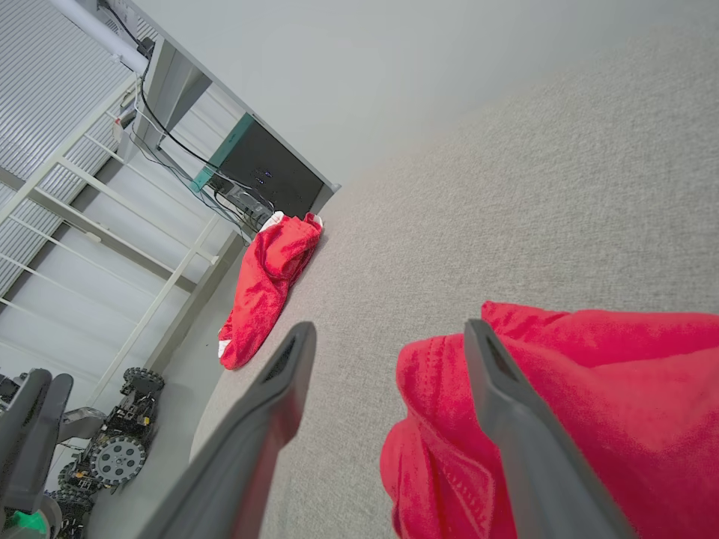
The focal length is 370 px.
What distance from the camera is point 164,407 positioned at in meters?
1.977

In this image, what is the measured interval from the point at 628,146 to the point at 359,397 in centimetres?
21.1

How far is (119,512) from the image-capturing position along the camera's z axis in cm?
158.4

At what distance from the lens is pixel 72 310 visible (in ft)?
7.026

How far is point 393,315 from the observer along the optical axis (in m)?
0.255

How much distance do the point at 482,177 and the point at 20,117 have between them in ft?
8.367

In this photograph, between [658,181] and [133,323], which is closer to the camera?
[658,181]

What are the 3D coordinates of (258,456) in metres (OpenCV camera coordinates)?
(-0.019, 0.034, 0.067)

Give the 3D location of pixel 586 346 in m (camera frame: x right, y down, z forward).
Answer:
(0.077, 0.026, 0.118)

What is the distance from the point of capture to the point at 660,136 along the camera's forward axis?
0.178 m

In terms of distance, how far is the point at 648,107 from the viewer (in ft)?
0.647

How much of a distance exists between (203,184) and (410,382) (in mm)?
1672

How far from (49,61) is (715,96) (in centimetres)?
274.0

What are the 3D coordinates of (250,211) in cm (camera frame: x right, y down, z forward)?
(-49.5, -26.1, 175.4)

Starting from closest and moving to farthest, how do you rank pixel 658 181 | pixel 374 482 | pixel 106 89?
pixel 658 181 < pixel 374 482 < pixel 106 89

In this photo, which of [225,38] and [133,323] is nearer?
[225,38]

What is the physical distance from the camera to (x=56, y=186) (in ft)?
6.821

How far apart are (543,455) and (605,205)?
0.160m

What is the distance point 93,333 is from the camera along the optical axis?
2.184 metres

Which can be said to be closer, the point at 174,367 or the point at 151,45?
the point at 151,45

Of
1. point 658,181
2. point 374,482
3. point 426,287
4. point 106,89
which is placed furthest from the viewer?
point 106,89

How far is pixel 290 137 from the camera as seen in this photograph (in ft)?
3.276
